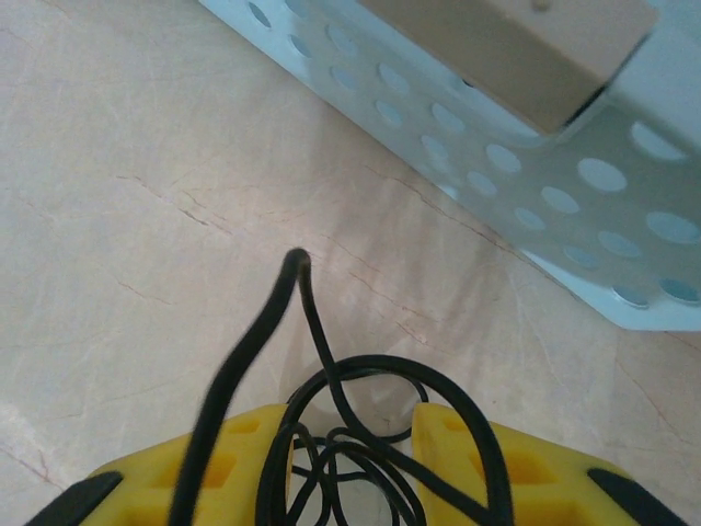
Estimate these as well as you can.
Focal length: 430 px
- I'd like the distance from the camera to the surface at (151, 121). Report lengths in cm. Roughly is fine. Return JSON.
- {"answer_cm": 13}
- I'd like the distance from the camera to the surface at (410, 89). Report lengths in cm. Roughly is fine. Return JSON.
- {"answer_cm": 9}
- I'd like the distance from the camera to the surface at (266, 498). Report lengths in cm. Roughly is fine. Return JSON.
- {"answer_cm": 7}
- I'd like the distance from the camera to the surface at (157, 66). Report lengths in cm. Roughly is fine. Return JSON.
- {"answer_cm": 14}
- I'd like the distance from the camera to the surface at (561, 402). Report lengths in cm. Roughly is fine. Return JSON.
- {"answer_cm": 12}
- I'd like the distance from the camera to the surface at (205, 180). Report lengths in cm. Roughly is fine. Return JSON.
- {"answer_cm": 13}
